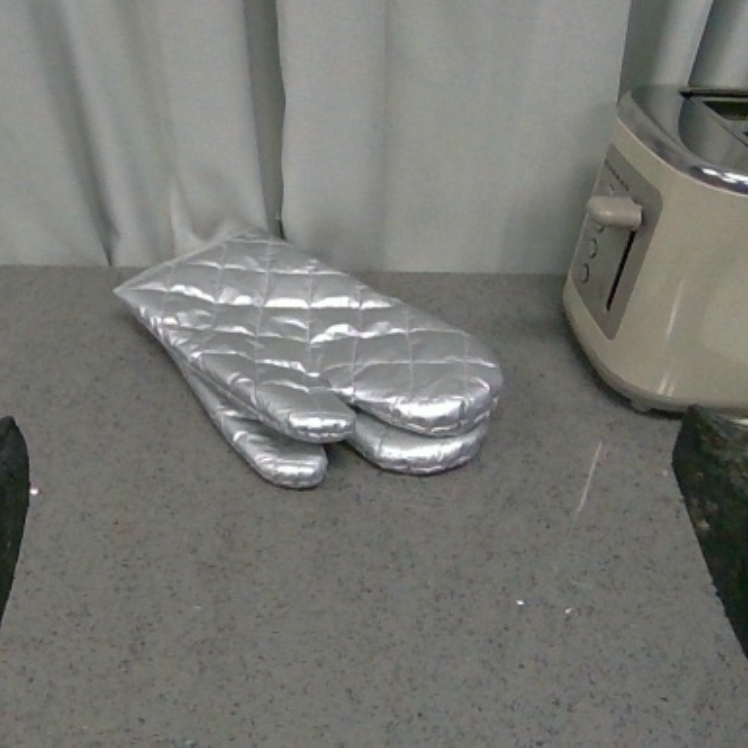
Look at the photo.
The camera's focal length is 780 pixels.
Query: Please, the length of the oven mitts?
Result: 27.9 centimeters.
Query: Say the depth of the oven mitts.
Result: 52.8 centimeters.
